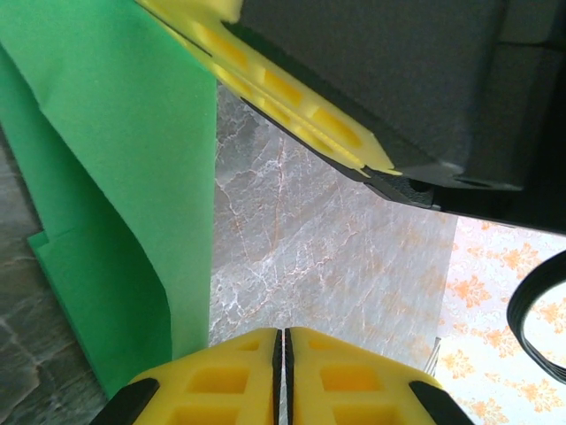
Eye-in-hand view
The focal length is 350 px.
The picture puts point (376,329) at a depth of 0.263 metres.
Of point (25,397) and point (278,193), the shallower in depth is point (25,397).
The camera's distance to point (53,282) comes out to 0.066 metres.
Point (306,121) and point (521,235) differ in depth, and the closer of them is point (306,121).
